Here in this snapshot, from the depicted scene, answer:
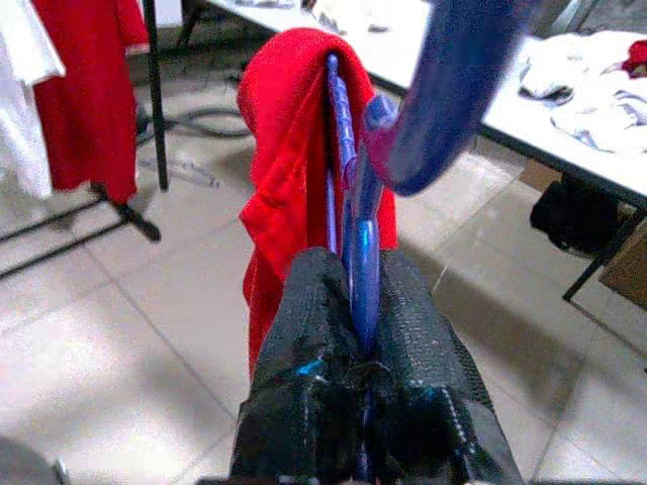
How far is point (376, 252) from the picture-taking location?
0.07m

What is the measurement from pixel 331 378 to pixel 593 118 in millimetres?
698

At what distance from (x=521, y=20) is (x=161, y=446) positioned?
3.208ft

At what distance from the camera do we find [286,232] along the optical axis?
0.505 ft

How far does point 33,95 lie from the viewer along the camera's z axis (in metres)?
0.92

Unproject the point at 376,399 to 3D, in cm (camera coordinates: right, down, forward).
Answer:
(0.8, 2.4, 6.0)

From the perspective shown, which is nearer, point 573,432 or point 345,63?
point 345,63

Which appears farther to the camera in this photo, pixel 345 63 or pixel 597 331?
pixel 597 331

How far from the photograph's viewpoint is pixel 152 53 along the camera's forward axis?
3.514ft

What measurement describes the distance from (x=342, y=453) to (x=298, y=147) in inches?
4.44

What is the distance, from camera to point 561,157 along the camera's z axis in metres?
0.54

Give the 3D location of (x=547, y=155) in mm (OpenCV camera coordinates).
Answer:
(307, -114, 548)

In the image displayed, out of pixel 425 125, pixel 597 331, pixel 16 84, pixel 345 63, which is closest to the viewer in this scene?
pixel 425 125

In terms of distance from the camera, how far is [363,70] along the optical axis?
15.0 centimetres

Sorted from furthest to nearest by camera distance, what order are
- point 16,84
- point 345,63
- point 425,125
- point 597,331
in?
point 597,331
point 16,84
point 345,63
point 425,125

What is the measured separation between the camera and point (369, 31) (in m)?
0.85

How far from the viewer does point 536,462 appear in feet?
2.98

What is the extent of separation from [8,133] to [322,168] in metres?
1.06

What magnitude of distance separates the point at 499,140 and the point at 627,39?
14.53 inches

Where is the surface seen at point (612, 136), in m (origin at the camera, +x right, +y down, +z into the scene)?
(0.419, -0.147, 0.580)

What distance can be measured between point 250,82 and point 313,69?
0.138ft

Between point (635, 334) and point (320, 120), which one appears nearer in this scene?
point (320, 120)

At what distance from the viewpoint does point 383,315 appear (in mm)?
68
